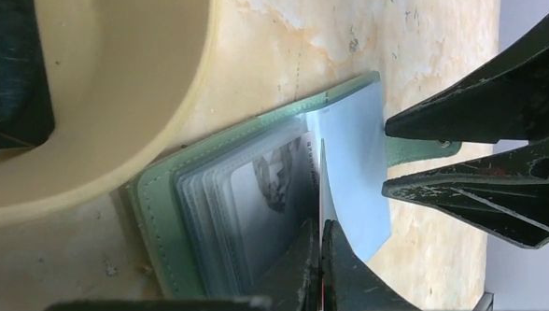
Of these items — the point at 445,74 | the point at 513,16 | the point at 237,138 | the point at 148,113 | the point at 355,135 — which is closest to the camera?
the point at 148,113

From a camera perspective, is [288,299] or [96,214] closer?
[288,299]

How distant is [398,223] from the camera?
0.897ft

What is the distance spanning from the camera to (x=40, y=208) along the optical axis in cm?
5.5

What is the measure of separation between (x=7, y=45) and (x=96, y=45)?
0.068 ft

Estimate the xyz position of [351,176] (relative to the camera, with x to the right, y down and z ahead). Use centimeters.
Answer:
(3.8, 1.0, 19.3)

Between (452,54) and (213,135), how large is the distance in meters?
0.309

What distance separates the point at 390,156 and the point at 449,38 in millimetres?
183

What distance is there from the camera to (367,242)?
0.701 ft

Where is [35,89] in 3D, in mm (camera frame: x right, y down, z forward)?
(-45, -13, 83)

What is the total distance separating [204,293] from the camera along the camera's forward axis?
0.407ft

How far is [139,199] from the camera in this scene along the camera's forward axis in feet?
0.360

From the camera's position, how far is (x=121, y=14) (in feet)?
0.309

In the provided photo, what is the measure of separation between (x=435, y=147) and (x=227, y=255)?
6.65 inches

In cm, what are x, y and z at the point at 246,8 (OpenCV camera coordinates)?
(-1.0, -5.2, 14.8)

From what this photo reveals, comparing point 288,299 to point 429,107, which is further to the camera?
point 429,107

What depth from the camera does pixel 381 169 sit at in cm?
22.3

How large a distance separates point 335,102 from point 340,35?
0.138 feet

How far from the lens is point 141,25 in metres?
0.089

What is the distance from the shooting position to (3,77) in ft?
0.258

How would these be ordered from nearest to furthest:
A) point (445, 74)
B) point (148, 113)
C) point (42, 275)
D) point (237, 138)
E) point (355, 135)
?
point (148, 113) < point (42, 275) < point (237, 138) < point (355, 135) < point (445, 74)

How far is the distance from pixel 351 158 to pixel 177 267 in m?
0.103

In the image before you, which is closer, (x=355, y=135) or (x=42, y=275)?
(x=42, y=275)
